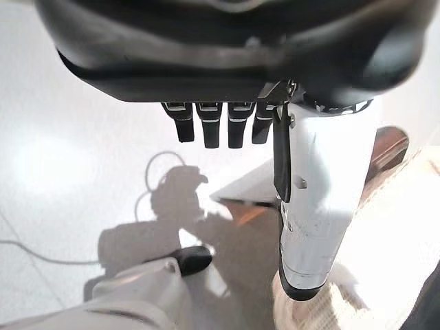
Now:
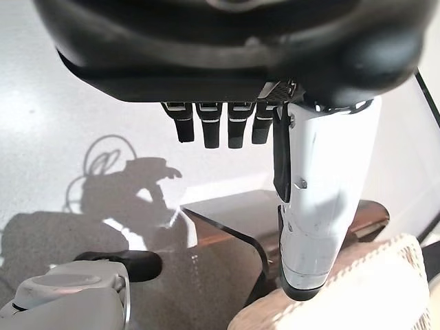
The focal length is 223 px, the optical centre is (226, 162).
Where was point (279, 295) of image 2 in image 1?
hidden
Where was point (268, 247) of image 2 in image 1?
hidden
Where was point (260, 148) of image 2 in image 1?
hidden
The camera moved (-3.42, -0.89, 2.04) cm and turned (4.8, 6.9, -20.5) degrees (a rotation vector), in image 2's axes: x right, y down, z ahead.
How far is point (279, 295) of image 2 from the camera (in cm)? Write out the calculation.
Same point in image 1: hidden, so can't triangulate
Estimated depth ≈ 23.8 cm
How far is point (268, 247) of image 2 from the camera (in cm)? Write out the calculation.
Same point in image 1: hidden, so can't triangulate
Estimated depth ≈ 25.1 cm
